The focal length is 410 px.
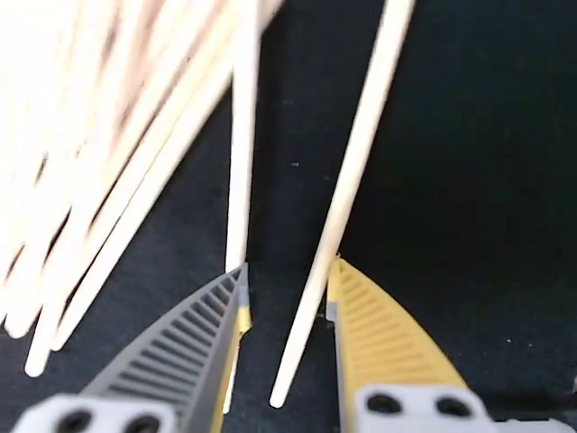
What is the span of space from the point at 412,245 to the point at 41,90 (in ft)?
0.376

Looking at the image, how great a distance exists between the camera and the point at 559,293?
126 mm

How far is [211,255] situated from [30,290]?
0.198 ft

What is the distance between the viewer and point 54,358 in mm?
146

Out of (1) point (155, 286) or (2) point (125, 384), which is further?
(1) point (155, 286)

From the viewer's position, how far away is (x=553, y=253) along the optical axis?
0.122m

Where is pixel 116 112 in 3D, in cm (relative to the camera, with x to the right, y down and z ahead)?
(-4.5, -2.7, 11.4)

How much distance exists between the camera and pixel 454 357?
0.447 ft

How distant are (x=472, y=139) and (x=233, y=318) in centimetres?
8.0

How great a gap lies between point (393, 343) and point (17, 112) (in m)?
0.117

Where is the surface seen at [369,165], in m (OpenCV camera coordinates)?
(0.026, -0.013, 0.117)

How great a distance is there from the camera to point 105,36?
10.7 cm

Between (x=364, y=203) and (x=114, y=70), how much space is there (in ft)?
0.257

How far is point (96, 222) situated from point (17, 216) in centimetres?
2.4

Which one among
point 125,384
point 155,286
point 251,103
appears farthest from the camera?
point 155,286

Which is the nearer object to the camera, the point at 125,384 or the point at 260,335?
the point at 125,384

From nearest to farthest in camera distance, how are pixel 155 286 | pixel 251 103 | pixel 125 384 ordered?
1. pixel 125 384
2. pixel 251 103
3. pixel 155 286

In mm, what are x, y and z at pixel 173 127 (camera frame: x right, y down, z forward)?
(-29, -23, 115)

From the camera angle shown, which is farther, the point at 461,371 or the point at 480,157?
the point at 461,371

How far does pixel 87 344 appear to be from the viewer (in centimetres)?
14.3

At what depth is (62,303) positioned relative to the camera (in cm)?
13.6

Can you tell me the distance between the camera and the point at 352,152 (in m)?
0.115

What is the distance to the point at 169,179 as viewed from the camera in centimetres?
12.2
